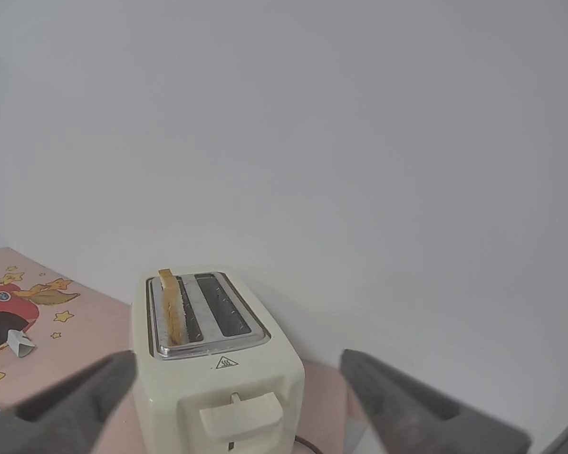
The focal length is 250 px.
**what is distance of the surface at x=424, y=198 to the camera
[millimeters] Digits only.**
300

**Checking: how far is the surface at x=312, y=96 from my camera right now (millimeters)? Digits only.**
297

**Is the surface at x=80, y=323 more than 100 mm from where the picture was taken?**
Yes

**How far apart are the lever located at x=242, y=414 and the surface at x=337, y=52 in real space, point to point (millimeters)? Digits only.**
380

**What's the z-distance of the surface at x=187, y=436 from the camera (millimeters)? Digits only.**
123

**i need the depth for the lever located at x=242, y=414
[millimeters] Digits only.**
123

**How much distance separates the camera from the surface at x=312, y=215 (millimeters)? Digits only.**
333

